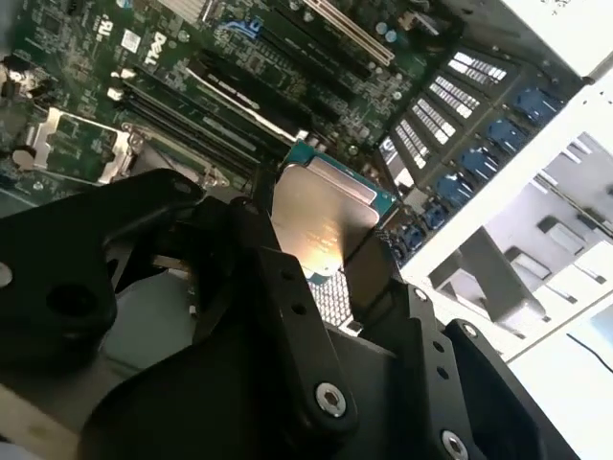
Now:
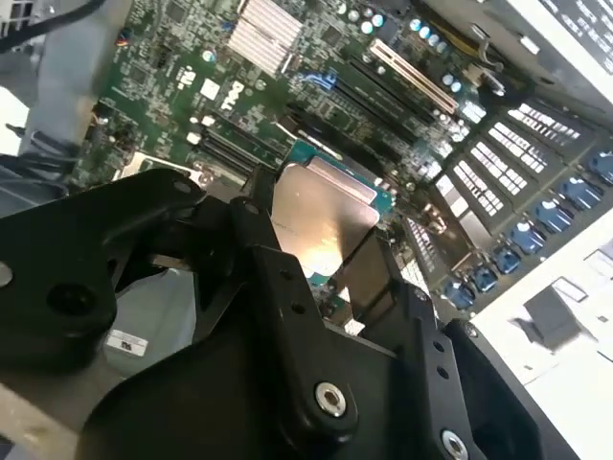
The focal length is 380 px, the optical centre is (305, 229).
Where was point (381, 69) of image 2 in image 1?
[308, 16]
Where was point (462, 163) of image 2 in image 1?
[403, 122]
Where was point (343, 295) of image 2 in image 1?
hidden
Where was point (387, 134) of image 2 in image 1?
[323, 91]
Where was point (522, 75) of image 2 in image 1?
[448, 11]
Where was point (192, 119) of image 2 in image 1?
[112, 73]
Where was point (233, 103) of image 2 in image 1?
[156, 57]
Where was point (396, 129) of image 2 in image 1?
[332, 86]
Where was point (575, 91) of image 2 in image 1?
[493, 17]
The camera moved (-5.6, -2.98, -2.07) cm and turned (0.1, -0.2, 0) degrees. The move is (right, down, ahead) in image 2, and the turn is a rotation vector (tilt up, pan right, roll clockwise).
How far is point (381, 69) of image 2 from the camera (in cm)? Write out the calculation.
Match in image 1: (308, 16)
Lens distortion: small
Corrected for the turn = (308, 16) rotated by (-0.1, 0.2, 0) degrees = (309, 17)
Parallax in x = 309 - 381 = -72 px
Pixels from centre = 309 - 305 = 4 px
Depth = (focal length × move right - pixels from centre × move ahead) / parallax = (380 × (-5.6) - 4 × (-2.07)) / (-72) = (-2128 - (-8.28)) / (-72) = -2119.72 / (-72) = 29.4 cm
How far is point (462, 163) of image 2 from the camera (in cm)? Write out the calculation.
Match in image 1: (403, 122)
Lens distortion: small
Corrected for the turn = (403, 122) rotated by (-0.1, 0.2, 0) degrees = (404, 123)
Parallax in x = 404 - 462 = -58 px
Pixels from centre = 404 - 305 = 99 px
Depth = (focal length × move right - pixels from centre × move ahead) / parallax = (380 × (-5.6) - 99 × (-2.07)) / (-58) = (-2128 - (-204.93)) / (-58) = -1923.07 / (-58) = 33.2 cm
